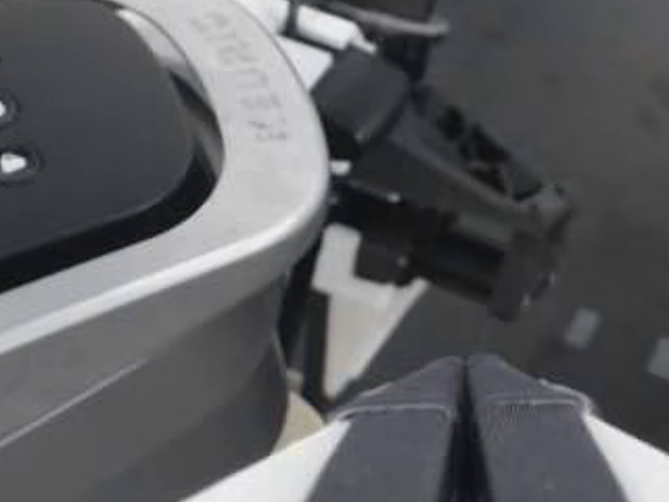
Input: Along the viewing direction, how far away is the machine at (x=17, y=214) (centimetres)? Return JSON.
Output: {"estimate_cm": 26.2}
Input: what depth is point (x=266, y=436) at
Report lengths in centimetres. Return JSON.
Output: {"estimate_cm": 33.9}
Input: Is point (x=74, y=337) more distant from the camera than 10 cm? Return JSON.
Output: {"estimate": true}
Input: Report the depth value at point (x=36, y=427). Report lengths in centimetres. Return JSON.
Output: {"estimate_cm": 26.5}
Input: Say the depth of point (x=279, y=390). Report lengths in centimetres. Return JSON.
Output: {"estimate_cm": 34.0}
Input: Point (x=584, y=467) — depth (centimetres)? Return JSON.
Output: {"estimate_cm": 8.6}
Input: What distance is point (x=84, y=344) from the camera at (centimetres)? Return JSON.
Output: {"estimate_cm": 25.4}
